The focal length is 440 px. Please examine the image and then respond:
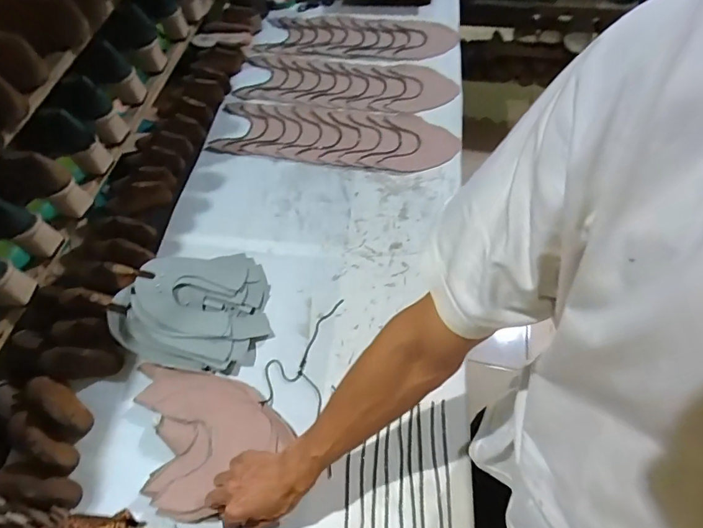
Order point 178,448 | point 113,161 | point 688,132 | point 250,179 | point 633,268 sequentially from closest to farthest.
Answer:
point 688,132 < point 633,268 < point 178,448 < point 113,161 < point 250,179

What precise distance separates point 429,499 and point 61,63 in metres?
0.86

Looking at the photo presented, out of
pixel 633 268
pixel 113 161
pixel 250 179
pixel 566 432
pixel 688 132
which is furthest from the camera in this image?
pixel 250 179

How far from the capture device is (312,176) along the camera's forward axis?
0.93 metres

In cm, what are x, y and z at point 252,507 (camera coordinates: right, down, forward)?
(-11.9, 29.1, 51.8)

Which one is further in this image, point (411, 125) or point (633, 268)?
point (411, 125)

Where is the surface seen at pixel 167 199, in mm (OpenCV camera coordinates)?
(-386, -135, 897)

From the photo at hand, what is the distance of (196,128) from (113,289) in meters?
0.41

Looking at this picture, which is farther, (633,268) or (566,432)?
(566,432)

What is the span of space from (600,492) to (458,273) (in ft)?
0.62

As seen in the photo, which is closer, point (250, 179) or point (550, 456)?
point (550, 456)

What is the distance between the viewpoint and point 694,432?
231mm

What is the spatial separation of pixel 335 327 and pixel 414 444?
22.0 centimetres

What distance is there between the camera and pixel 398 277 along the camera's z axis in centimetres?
79.2

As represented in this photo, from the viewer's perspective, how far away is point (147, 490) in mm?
600

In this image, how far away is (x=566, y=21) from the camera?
1769 mm

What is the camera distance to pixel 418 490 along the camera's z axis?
610 millimetres

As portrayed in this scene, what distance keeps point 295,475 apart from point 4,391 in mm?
594

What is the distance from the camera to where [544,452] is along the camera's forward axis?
410 millimetres

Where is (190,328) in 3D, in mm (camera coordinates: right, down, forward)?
(-261, 103, 692)

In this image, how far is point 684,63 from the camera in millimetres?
199

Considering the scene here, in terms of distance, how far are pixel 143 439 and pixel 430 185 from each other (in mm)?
686

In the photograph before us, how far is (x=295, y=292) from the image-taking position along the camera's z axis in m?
0.78
